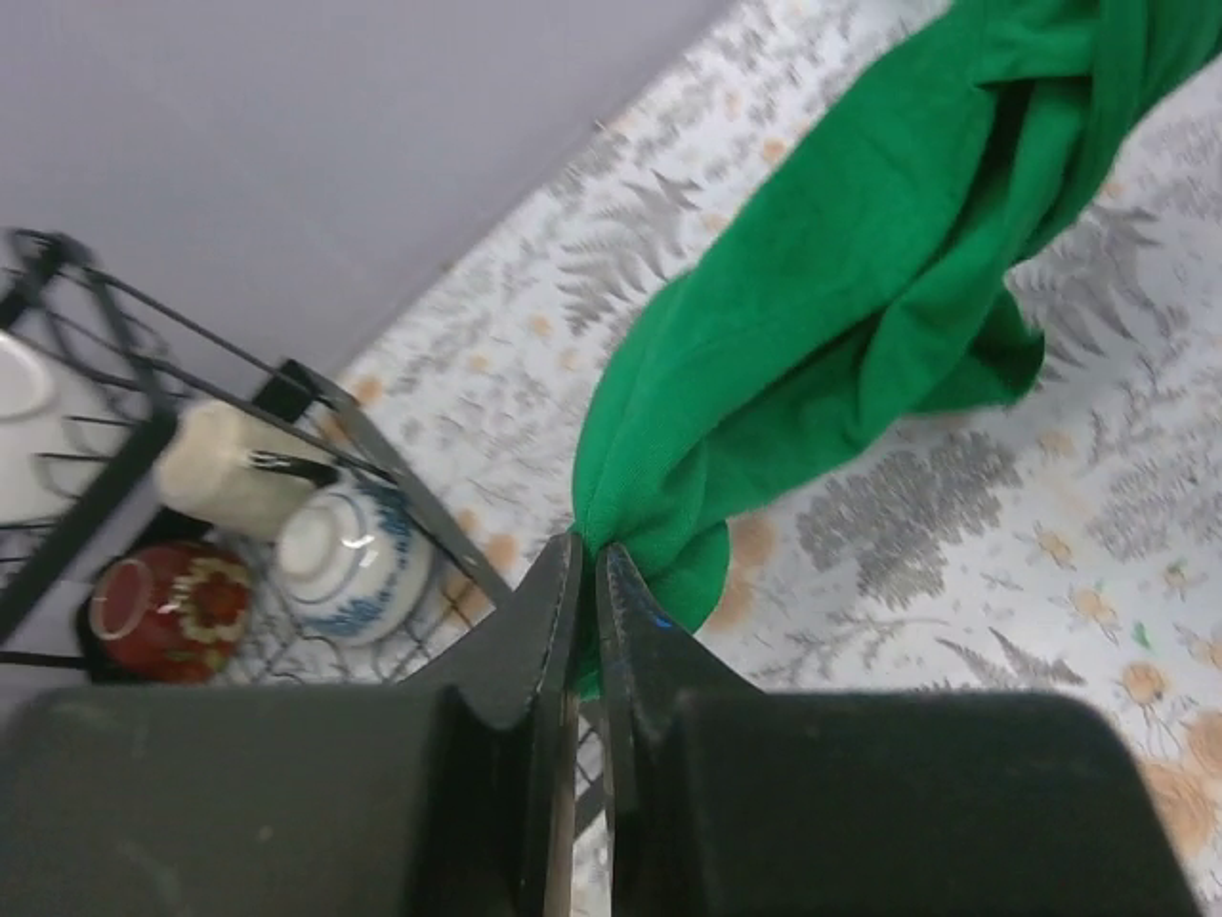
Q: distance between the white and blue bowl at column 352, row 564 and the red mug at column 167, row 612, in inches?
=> 6.3in.
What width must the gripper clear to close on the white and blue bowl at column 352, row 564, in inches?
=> 3.9in.
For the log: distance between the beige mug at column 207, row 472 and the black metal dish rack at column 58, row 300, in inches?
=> 5.3in.
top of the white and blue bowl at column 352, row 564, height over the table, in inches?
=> 3.3in.
